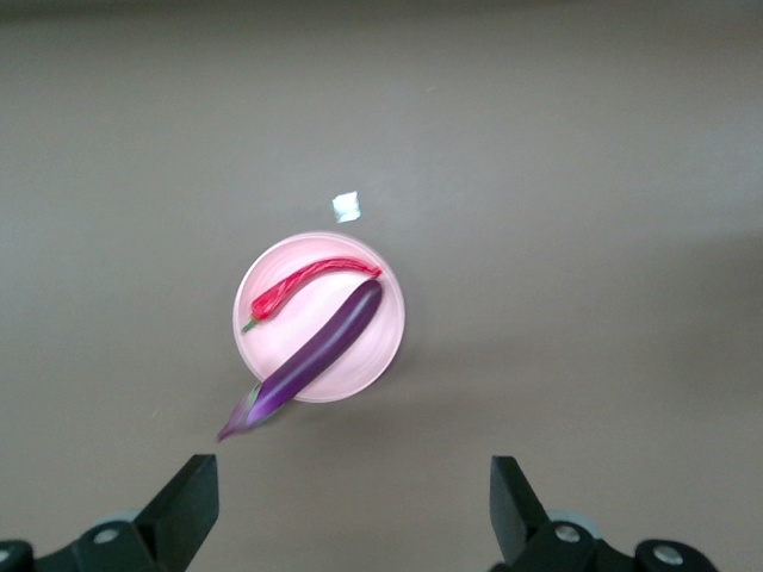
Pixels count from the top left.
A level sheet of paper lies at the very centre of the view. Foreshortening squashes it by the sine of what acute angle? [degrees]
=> 88
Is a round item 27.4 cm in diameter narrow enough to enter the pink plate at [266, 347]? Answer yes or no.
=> No
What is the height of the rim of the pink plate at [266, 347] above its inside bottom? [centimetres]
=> 1.9
